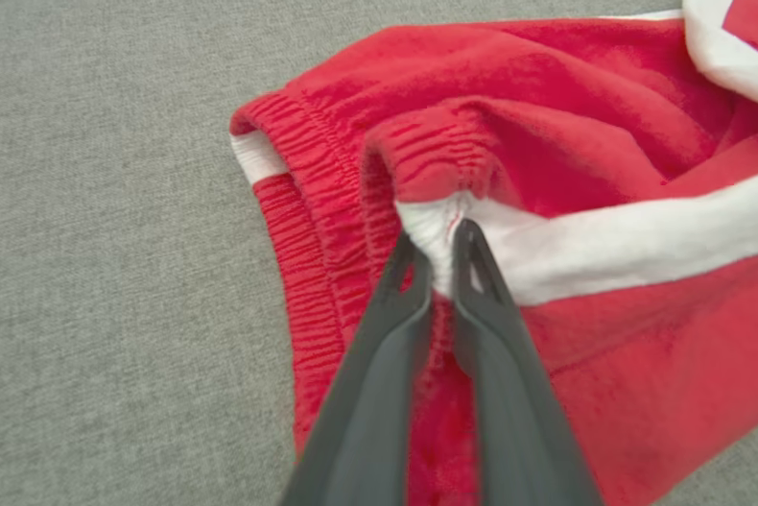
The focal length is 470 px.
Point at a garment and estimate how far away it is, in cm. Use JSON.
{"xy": [574, 129], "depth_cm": 12.1}
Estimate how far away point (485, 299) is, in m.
0.08
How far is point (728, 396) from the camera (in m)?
0.13
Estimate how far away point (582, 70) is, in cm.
15.9
